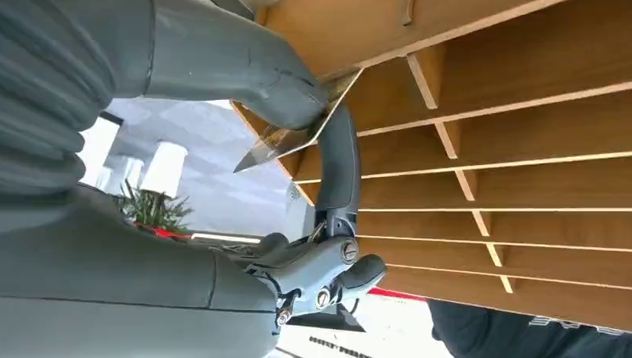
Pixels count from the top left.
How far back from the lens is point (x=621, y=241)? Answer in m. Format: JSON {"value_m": 0.131}
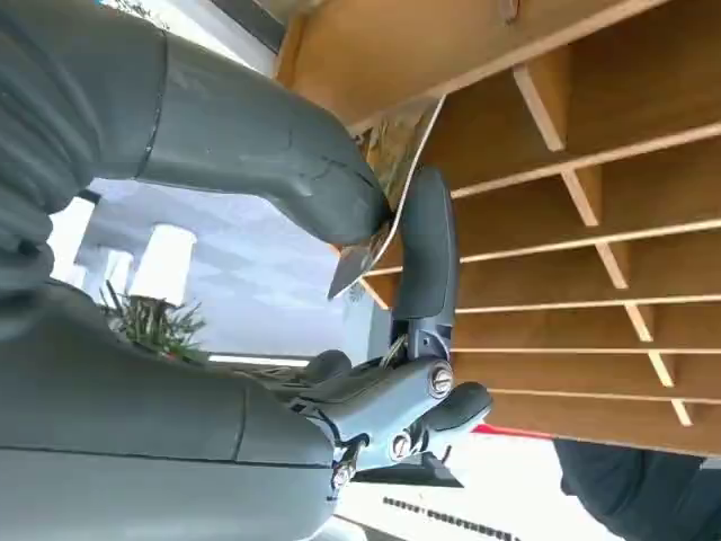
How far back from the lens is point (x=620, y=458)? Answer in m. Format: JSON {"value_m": 0.668}
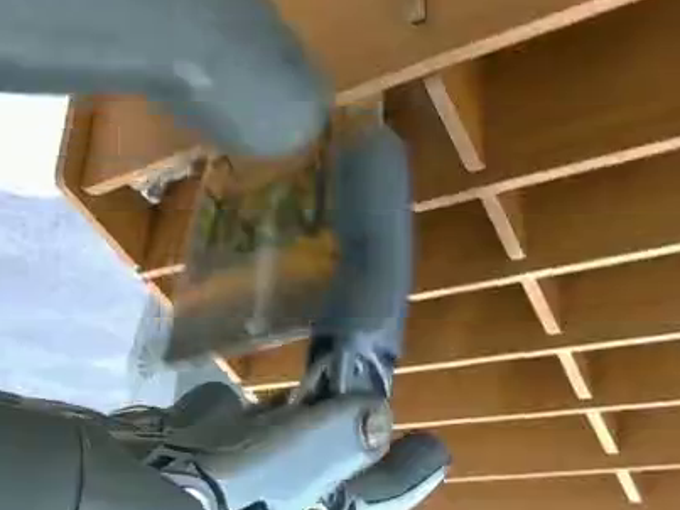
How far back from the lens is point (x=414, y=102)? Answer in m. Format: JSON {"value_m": 0.168}
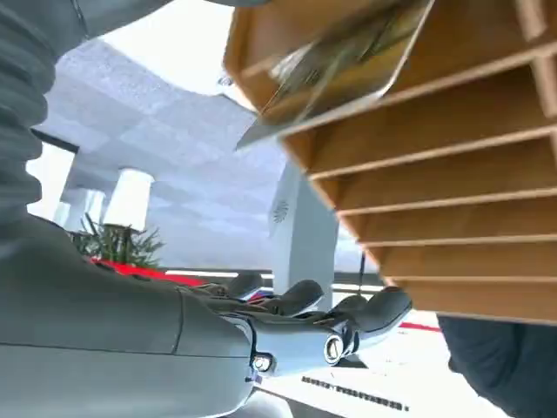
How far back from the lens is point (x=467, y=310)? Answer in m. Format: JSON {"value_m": 0.191}
